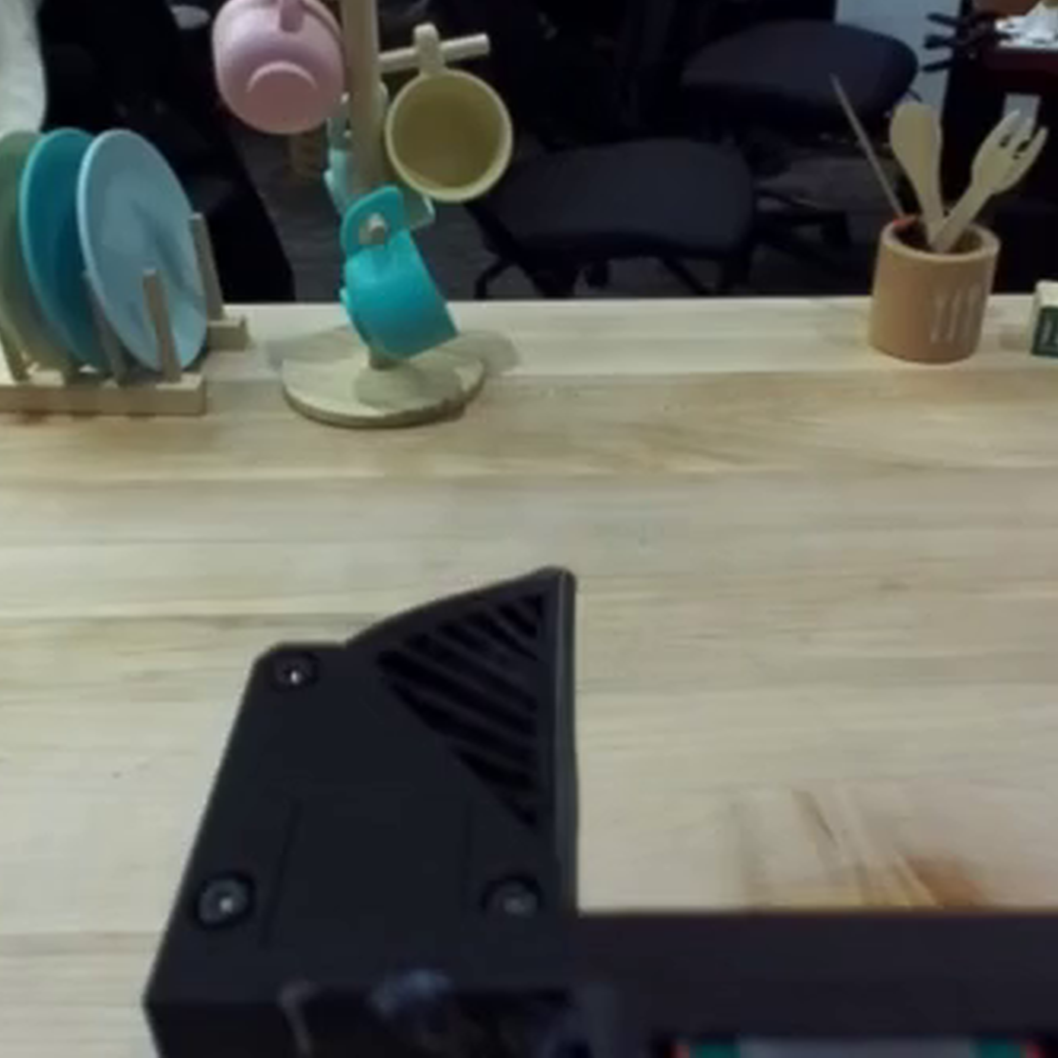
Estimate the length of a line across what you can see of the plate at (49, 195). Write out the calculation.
Physical size: about 9.8 cm
Edges: (51, 131), (67, 350)
Size in pixels = sqrt((67 - 51)^2 + (350 - 131)^2) = 220 px
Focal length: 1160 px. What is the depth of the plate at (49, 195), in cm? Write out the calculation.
Distance = focal length * physical size / size in pixels = 1160 * 9.8 / 220 = 51.7 cm
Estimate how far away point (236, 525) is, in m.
0.495
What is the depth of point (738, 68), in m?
2.278
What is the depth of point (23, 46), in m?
1.180
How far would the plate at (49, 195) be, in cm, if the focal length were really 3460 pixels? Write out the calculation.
Distance = focal length * physical size / size in pixels = 3460 * 9.8 / 220 = 154.1 cm
